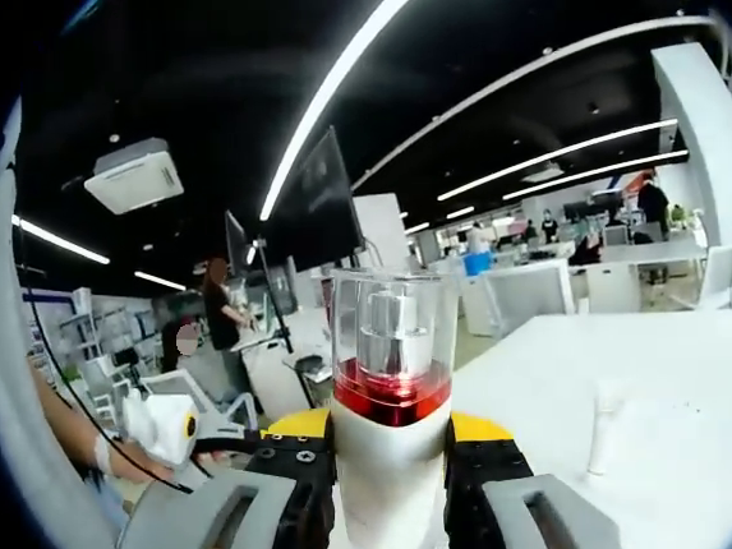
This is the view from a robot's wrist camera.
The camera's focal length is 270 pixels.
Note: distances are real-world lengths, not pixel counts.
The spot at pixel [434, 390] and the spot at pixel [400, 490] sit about 4.7 cm from each other.
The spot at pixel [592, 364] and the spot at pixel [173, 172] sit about 303.2 cm from each other.
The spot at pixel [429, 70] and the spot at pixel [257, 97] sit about 157.8 cm from each other.
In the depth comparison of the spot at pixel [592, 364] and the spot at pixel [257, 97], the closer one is the spot at pixel [592, 364].
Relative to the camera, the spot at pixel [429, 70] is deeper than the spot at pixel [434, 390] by 187.7 cm.
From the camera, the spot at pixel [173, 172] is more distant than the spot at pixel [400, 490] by 183.7 cm.
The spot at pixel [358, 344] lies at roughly 8.5 cm from the camera.
